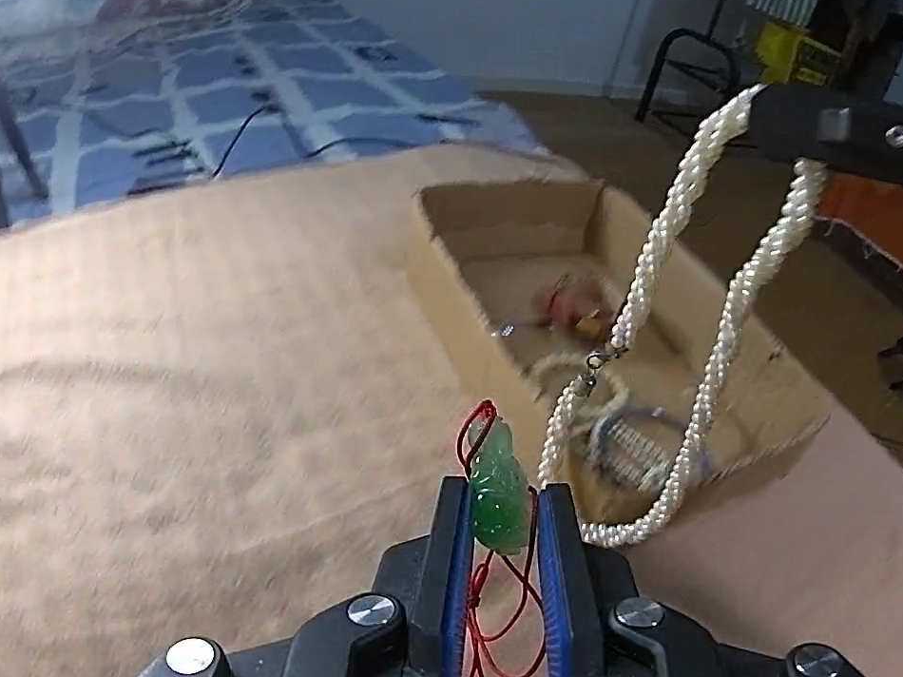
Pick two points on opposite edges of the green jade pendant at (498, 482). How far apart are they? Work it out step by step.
Real size ≈ 3.0 cm
Endpoints: (496, 420), (502, 553)
Size in the image = √((502 - 496)² + (553 - 420)²) = 133 px
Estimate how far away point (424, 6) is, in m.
1.490
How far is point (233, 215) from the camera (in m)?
0.414
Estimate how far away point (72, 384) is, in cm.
27.0
